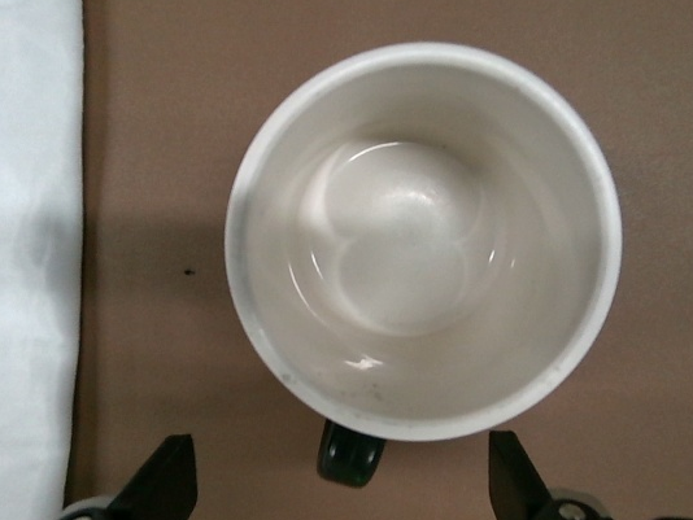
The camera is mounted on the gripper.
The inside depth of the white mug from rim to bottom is 9 centimeters.
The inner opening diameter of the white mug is 9 centimeters.
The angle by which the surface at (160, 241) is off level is 0°.
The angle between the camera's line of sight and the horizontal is 83°.
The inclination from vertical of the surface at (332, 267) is 82°.
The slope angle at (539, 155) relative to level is 87°.
